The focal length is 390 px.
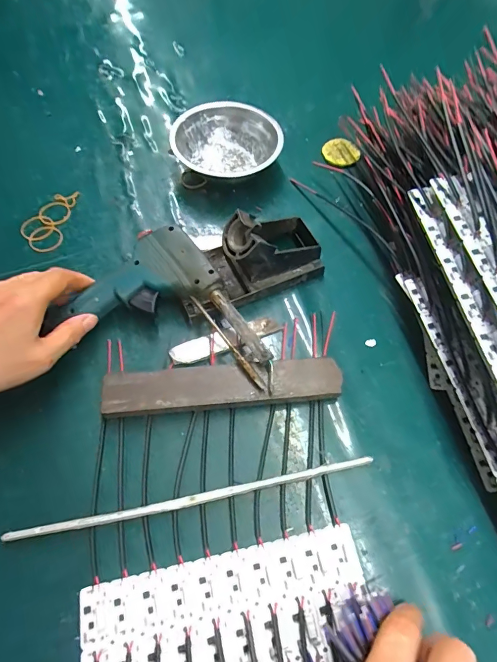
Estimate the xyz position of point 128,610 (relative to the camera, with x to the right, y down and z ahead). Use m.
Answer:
(-0.083, 0.193, 0.267)

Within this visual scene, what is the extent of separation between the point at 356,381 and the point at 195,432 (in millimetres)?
149

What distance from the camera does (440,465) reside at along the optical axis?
0.32 m

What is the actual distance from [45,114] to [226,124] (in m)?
0.28

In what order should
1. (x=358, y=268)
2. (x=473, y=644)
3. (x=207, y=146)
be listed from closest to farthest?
1. (x=473, y=644)
2. (x=358, y=268)
3. (x=207, y=146)

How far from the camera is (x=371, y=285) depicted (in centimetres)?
40.2

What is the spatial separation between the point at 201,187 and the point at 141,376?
249 mm

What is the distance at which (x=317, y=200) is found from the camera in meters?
0.44

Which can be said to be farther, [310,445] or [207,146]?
[207,146]

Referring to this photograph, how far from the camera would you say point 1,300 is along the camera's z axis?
289 millimetres

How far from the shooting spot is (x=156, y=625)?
0.26 m

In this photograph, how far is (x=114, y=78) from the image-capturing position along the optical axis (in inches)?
21.92

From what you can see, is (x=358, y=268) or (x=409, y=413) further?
(x=358, y=268)

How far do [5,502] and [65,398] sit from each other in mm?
87

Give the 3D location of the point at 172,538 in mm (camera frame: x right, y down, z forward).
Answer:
(-56, 154, 287)

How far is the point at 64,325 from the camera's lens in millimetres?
321

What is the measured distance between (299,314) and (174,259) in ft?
0.43

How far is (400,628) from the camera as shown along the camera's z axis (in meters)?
0.23

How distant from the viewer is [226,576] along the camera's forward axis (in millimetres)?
279

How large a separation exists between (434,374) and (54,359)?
326mm

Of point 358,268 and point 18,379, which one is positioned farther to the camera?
point 358,268

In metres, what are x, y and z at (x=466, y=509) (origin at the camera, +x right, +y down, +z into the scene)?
(0.172, 0.141, 0.305)

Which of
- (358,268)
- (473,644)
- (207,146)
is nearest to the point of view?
(473,644)
